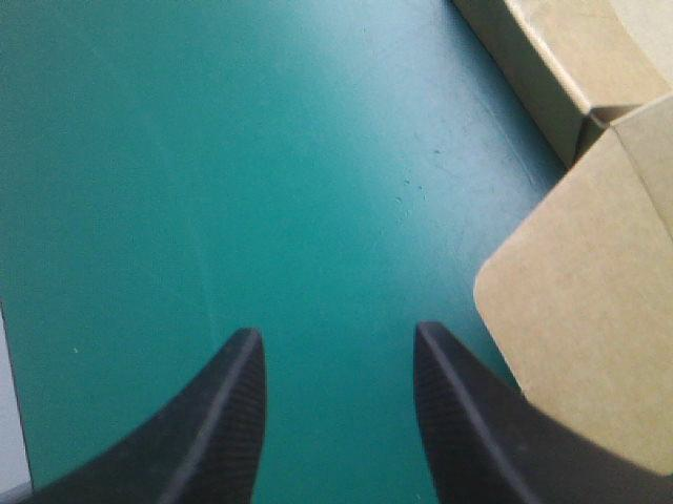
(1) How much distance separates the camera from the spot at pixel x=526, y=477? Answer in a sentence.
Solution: From the look of it, the spot at pixel x=526, y=477 is 6.1 centimetres from the camera.
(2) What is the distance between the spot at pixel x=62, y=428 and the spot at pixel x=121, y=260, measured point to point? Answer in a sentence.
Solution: The spot at pixel x=121, y=260 lies at a distance from the spot at pixel x=62, y=428 of about 13.9 centimetres.
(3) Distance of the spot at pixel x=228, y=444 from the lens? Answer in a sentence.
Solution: The camera is separated from the spot at pixel x=228, y=444 by 8.7 centimetres.
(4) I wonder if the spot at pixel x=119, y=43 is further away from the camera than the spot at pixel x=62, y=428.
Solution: yep
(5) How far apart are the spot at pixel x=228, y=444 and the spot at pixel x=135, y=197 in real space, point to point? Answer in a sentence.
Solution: distance from the spot at pixel x=228, y=444 to the spot at pixel x=135, y=197 is roughly 39.0 centimetres
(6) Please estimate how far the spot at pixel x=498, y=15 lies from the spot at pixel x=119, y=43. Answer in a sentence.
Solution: In the real scene, the spot at pixel x=498, y=15 and the spot at pixel x=119, y=43 are separated by 34.5 centimetres, point to point.
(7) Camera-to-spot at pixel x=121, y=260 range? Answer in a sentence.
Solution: The depth at the spot at pixel x=121, y=260 is 43.3 centimetres.
